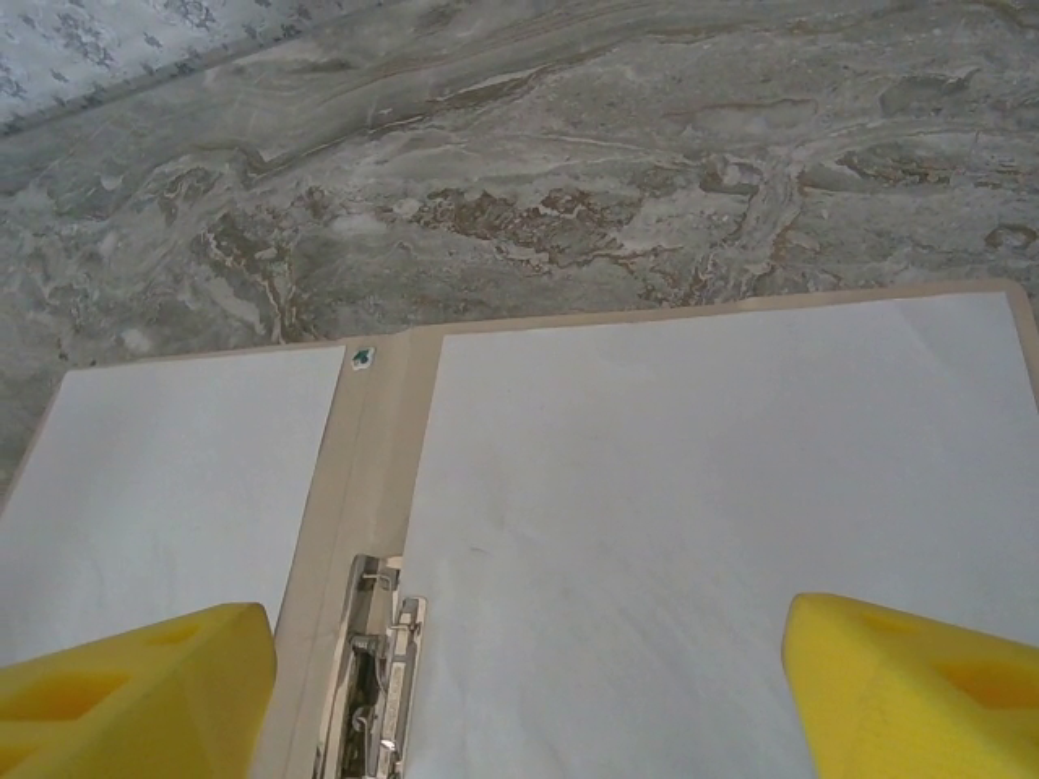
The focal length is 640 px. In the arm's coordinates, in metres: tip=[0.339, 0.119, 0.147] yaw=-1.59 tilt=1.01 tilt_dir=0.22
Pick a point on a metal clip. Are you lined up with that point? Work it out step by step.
Metal clip: at (362, 742)
Going straight down, the gripper lands at: (677, 692)
Error right in the image: about -0.113 m
Error up in the image: about -0.012 m
Image right, in the arm's axes = (cos(yaw), sin(yaw)) = (cos(-1.59), sin(-1.59)) = (-0.019, -1.000)
Image up, in the arm's axes = (-sin(yaw), cos(yaw)) = (1.000, -0.019)
Move = error right * image right + error up * image up = -0.113 * (-0.019, -1.000) + (-0.012) * (1.000, -0.019) = (-0.010, 0.113) m
New position = tip + move = (0.339, 0.119) + (-0.010, 0.113) = (0.329, 0.232) m
Distance to move = sqrt((-0.010)^2 + 0.113^2) = 0.113 m
Lined up (within 0.02 m)? 0.113 >= 0.02, so no
